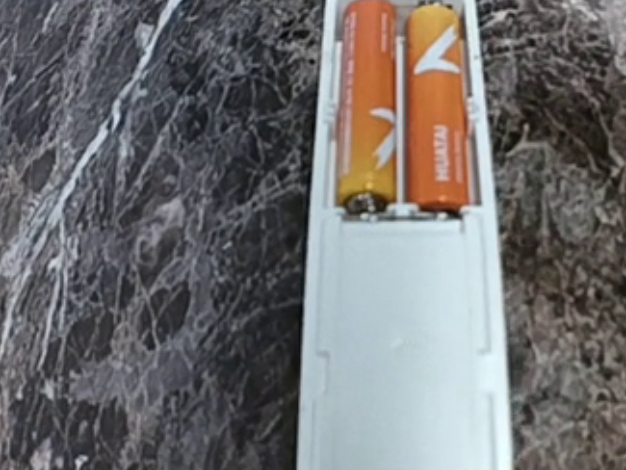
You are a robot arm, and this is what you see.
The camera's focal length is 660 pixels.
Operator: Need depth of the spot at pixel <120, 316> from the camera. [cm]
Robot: 17.6cm.
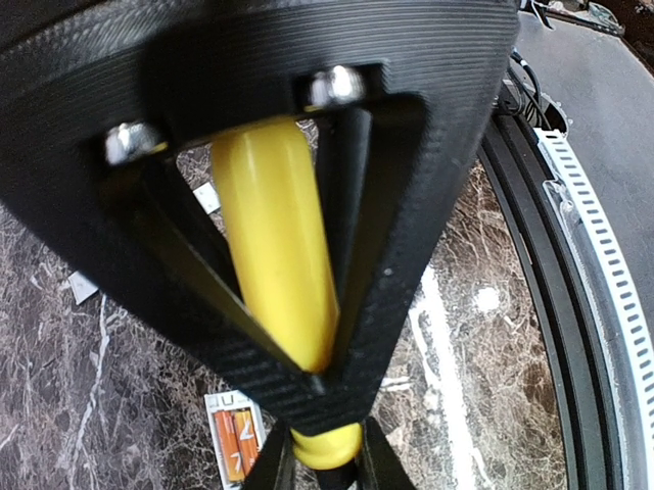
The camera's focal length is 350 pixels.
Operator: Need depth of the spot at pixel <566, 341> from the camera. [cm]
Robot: 21.7cm.
